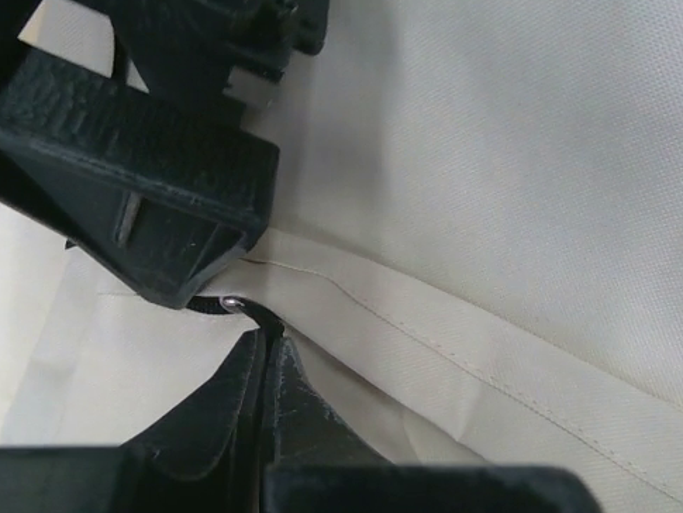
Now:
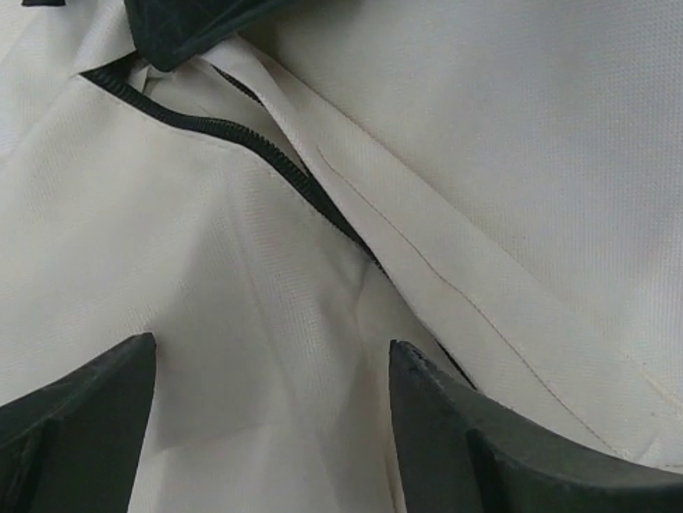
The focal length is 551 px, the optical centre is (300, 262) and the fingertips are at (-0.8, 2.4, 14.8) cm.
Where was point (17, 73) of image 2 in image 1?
[73, 290]
